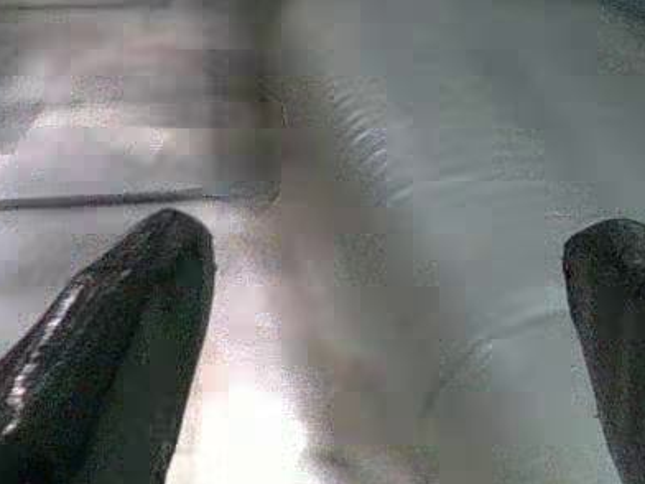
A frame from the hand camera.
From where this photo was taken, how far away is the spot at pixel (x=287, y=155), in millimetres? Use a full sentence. Along the camera's viewing axis, the spot at pixel (x=287, y=155) is 866 mm out.
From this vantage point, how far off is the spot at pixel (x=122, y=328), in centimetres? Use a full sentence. The spot at pixel (x=122, y=328) sits 6.9 cm from the camera.
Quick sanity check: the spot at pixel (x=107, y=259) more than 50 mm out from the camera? yes
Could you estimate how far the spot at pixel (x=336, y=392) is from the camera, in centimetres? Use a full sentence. Relative to the camera, the spot at pixel (x=336, y=392) sits at a depth of 85.4 cm.
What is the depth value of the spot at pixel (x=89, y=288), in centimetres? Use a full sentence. The camera is separated from the spot at pixel (x=89, y=288) by 7.5 cm.
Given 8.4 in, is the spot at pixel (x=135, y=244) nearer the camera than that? yes
